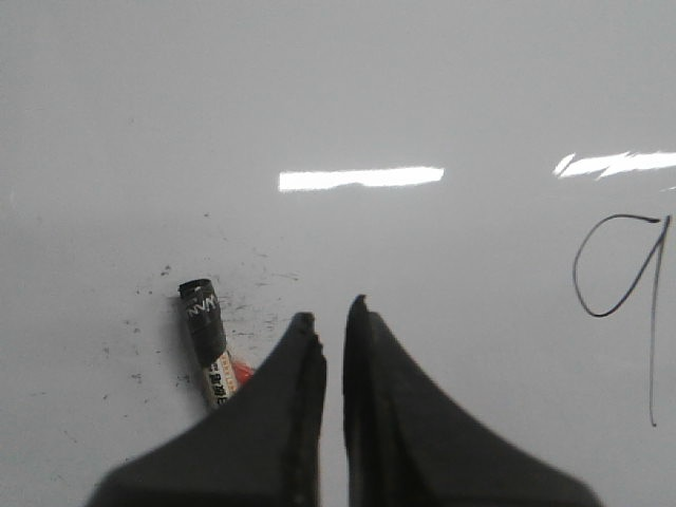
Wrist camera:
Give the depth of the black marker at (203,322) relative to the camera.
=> I'd estimate 0.299 m.
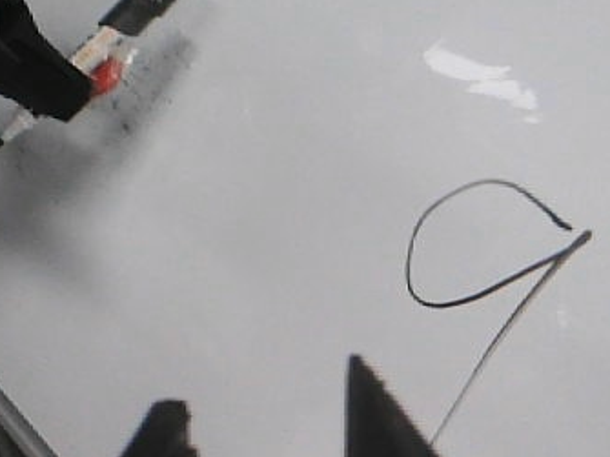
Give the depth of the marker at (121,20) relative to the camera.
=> I'd estimate 0.534 m.
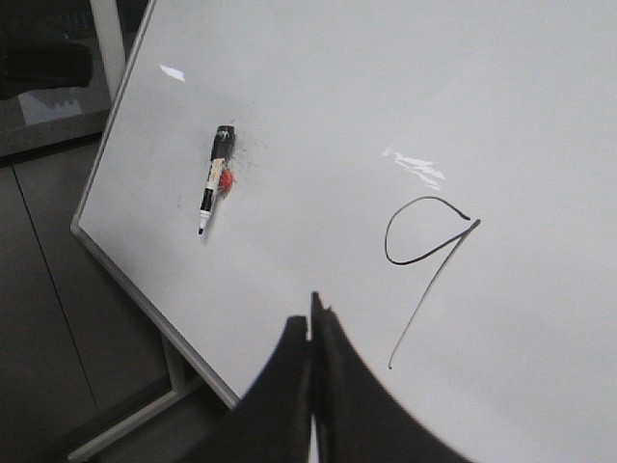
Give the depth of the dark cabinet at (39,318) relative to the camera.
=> I'd estimate 0.983 m.
